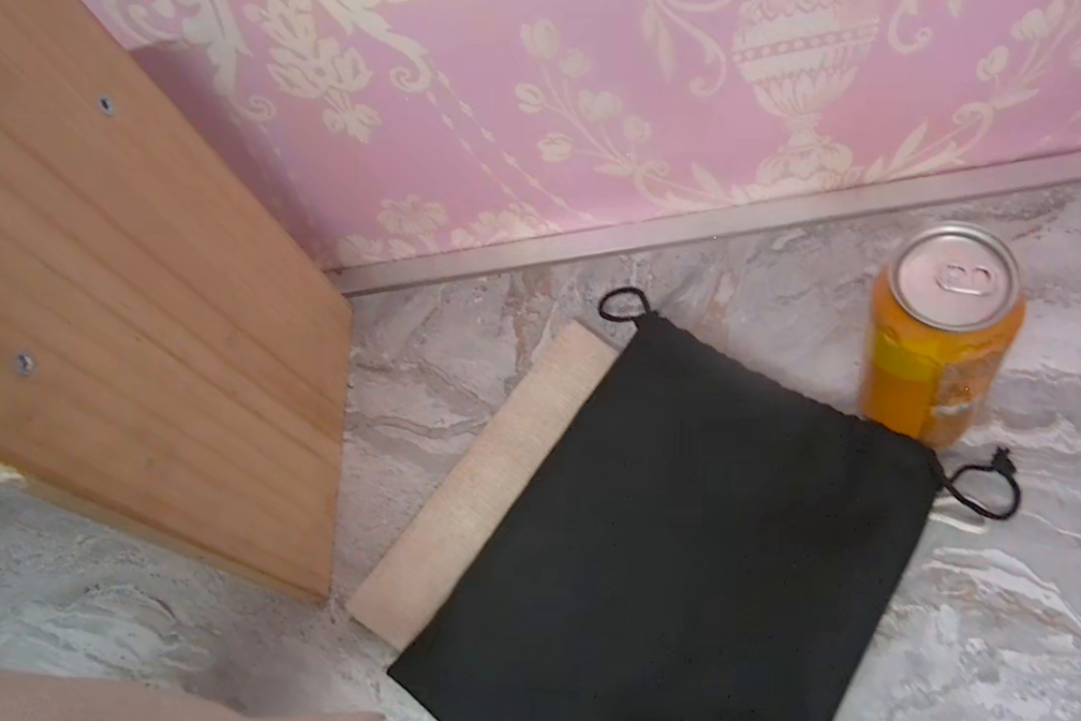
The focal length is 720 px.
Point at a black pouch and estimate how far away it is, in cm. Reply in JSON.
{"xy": [665, 606], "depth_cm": 37.3}
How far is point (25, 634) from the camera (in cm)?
46.1
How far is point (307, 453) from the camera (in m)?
0.435
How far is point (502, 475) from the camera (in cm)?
43.9
